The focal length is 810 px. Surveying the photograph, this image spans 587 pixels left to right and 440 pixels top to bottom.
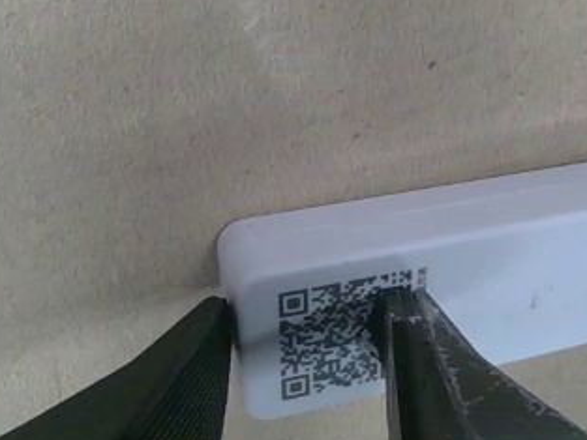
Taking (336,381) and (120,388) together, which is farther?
(336,381)

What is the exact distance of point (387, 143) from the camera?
0.16 m

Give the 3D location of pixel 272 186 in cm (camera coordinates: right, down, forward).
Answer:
(-0.4, -0.7, 15.4)

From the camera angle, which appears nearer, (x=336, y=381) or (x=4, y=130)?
(x=4, y=130)

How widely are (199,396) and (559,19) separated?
3.98 inches

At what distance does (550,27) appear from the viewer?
153 mm

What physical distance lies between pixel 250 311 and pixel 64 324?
0.04 metres

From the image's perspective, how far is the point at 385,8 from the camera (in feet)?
0.47

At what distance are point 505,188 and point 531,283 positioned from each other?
20 mm

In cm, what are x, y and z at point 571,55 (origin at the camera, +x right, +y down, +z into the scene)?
(5.6, -3.3, 15.8)

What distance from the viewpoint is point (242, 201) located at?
6.05 inches

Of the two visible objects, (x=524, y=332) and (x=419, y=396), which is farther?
(x=524, y=332)

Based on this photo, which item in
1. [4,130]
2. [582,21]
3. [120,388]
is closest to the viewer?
[120,388]

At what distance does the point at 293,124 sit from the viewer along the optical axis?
0.15 meters

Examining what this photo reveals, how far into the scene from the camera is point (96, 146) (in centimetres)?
14.0

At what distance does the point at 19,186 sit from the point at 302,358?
0.06m

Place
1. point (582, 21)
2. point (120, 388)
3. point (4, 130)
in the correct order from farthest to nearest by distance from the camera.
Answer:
point (582, 21)
point (4, 130)
point (120, 388)

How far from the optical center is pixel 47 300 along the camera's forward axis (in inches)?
6.00

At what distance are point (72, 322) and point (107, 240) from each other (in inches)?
0.74

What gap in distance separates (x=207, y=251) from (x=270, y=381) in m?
0.03

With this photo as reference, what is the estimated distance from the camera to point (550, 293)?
0.16 m

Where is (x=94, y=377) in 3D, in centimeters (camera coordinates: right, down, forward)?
(-3.9, 3.1, 16.4)

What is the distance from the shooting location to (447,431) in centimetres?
8.4
